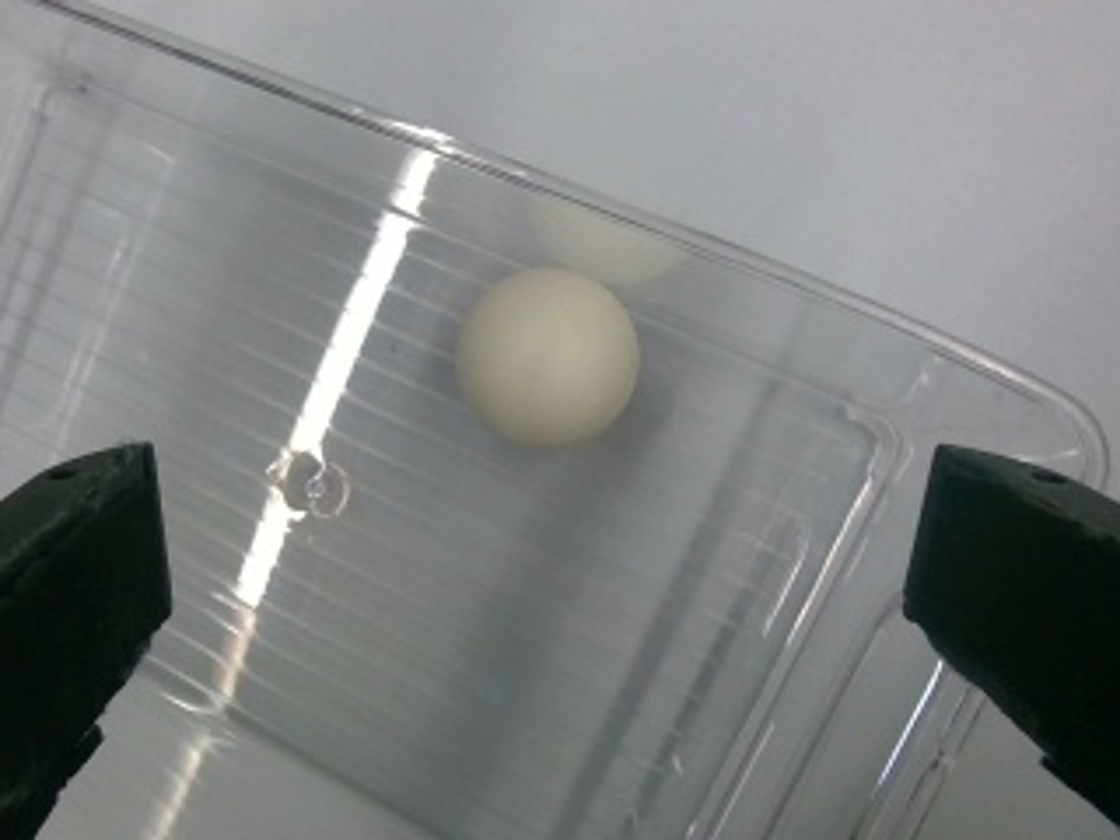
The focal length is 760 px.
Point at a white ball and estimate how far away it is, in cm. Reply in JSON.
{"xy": [547, 341], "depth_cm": 16.9}
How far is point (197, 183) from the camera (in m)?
0.221
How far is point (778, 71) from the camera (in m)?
0.189
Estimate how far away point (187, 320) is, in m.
0.224
